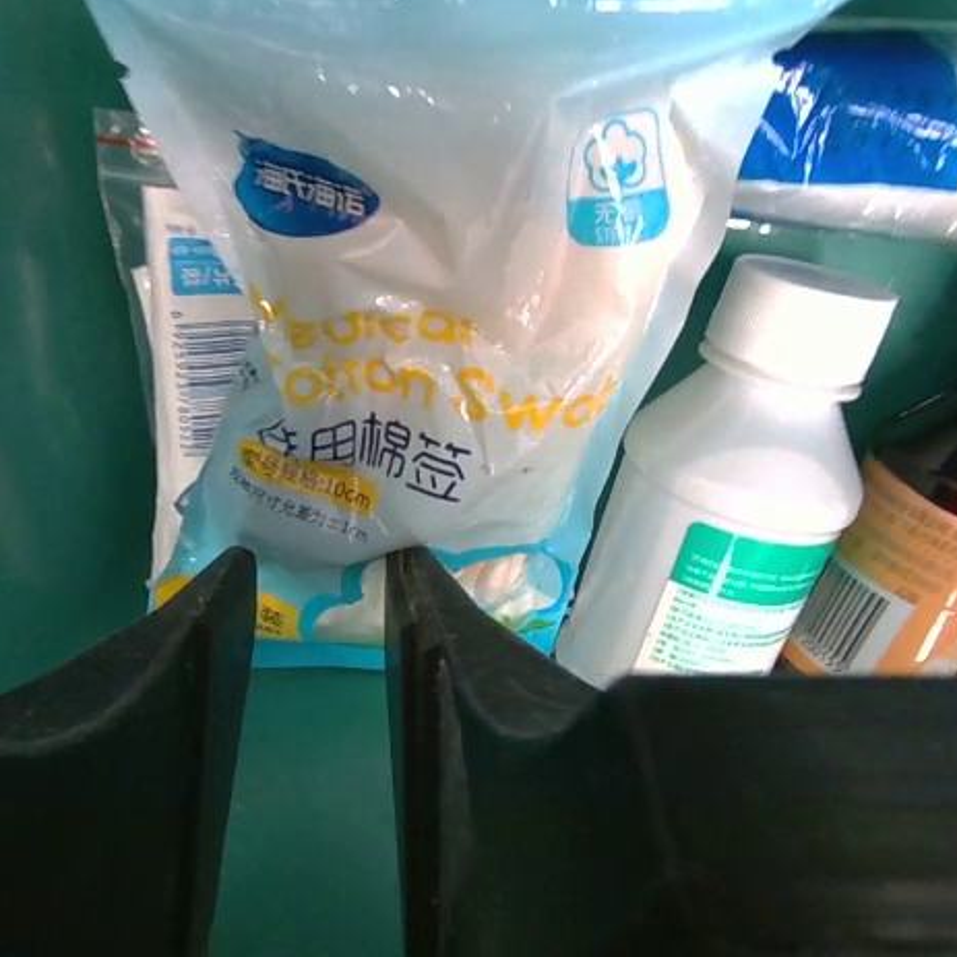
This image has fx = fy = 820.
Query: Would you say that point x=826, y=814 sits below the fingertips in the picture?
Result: Yes.
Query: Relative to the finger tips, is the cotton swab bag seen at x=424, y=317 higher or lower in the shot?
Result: The cotton swab bag seen at x=424, y=317 is higher in the shot.
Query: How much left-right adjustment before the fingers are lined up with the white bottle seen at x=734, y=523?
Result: I'd say 7.7 cm right.
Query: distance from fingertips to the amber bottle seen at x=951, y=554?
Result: 11.6 cm in a straight line.
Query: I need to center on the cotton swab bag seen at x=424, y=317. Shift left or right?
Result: Right.
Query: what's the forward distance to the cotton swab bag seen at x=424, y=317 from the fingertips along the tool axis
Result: Something like 1.1 cm.
